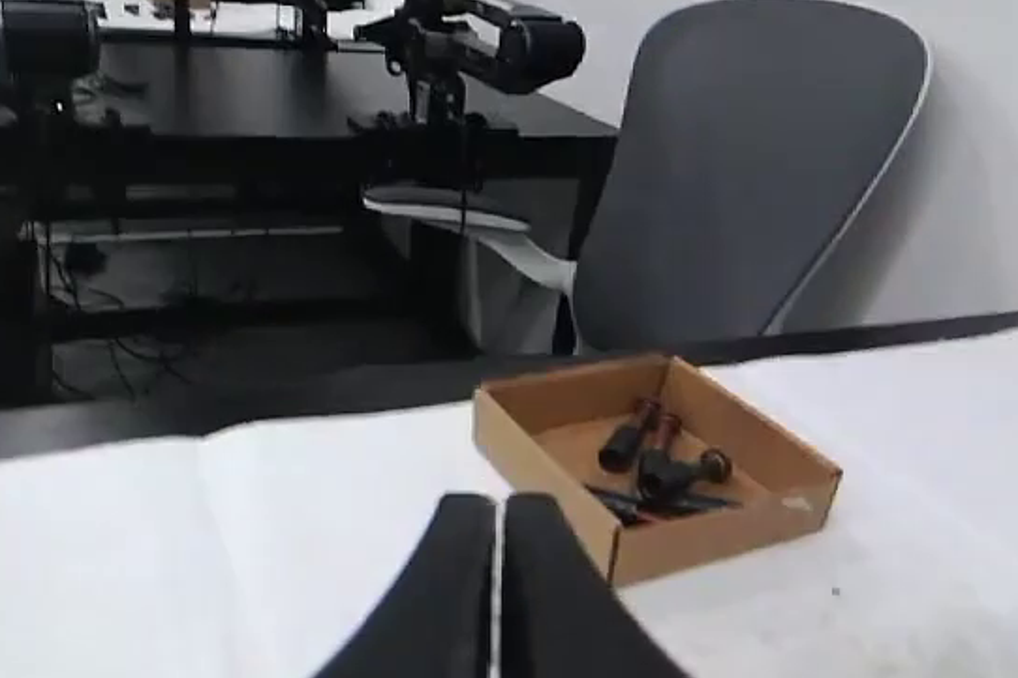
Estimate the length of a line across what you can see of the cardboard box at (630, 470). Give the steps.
Real span ~ 16.5 cm
Edges: (518, 490), (800, 441)
Apparent span = sqrt((800 - 518)**2 + (490 - 441)**2) = 286 px
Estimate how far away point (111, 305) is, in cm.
231.4
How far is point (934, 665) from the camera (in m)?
0.430
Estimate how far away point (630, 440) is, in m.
0.560
